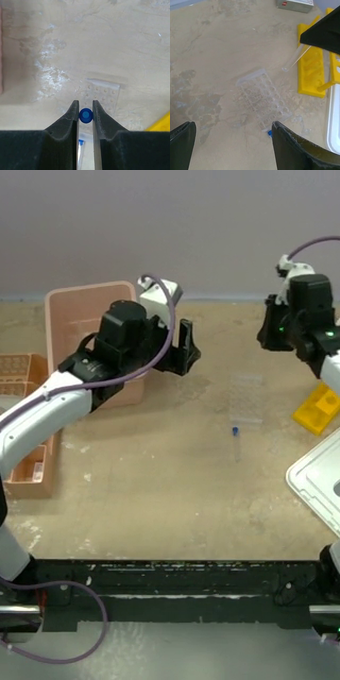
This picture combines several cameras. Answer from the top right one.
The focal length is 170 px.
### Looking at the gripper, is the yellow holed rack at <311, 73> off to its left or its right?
Right

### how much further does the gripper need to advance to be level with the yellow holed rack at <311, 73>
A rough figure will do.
Roughly 28 centimeters

